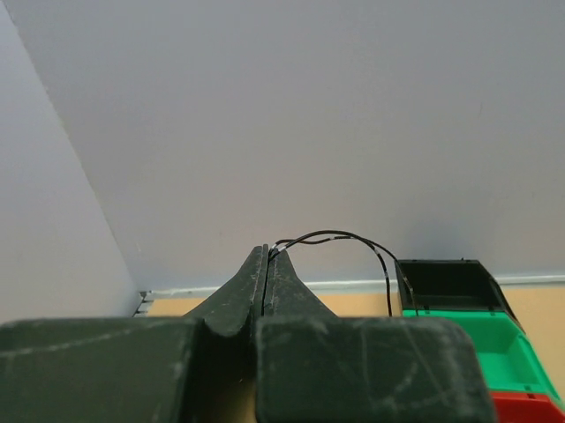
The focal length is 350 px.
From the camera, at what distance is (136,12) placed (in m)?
0.466

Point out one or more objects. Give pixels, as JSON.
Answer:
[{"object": "dark wire", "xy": [335, 234]}]

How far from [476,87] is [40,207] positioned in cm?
65.4

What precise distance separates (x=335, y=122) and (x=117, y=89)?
1.103 ft

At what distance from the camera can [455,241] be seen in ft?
2.048

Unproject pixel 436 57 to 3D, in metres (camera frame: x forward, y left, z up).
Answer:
(0.467, -0.207, 0.217)

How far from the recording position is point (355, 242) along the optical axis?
2.106 ft

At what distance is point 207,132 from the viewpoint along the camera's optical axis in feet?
1.807

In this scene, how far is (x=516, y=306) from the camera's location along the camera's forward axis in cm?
58.9

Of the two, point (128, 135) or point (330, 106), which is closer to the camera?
point (330, 106)

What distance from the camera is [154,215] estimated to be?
2.116 feet

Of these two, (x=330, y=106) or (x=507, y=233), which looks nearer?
(x=330, y=106)

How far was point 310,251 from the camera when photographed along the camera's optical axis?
0.661 m

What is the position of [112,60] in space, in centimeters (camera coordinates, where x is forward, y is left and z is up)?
(50.2, 25.3, 22.9)

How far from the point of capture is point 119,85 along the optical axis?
520 millimetres

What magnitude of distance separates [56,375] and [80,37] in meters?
0.596

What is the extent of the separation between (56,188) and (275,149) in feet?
1.148

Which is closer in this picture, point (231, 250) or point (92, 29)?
point (92, 29)
